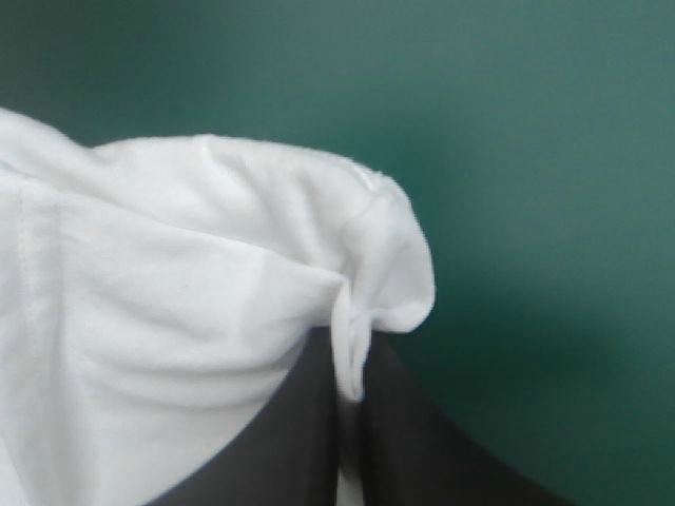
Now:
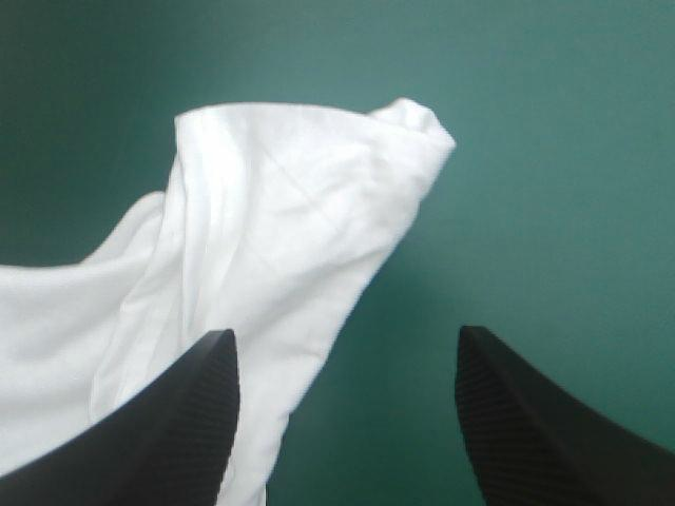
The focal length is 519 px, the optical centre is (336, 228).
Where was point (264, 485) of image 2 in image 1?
out of view
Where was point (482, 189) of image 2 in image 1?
out of view
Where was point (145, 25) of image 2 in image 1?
out of view
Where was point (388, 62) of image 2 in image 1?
out of view
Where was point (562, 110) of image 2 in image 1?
out of view
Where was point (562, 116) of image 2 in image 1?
out of view
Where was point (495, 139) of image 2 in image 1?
out of view
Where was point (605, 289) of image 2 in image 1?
out of view
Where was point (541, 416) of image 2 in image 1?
on the gripper
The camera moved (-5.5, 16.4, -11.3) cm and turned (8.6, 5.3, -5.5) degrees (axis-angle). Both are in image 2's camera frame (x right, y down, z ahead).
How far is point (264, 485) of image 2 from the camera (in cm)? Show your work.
In image 1: out of view, so can't triangulate
Depth ~ 22.3 cm
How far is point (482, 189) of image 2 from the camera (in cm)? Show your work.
In image 1: out of view, so can't triangulate
Depth ~ 22.1 cm
